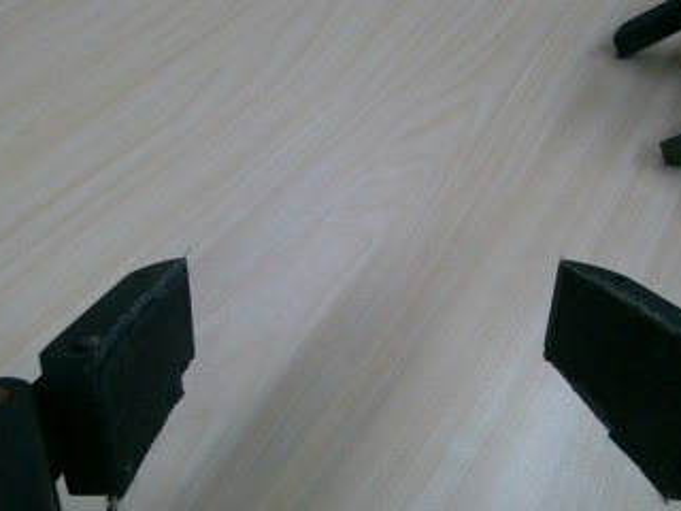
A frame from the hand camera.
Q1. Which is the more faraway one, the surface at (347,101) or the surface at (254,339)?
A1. The surface at (347,101)

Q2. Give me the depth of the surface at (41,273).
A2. 21.4 centimeters

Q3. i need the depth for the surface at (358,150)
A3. 26.6 centimeters

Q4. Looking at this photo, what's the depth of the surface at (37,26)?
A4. 29.1 centimeters

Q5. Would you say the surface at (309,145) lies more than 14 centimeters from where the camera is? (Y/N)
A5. Y

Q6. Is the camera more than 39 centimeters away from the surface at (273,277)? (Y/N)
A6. N

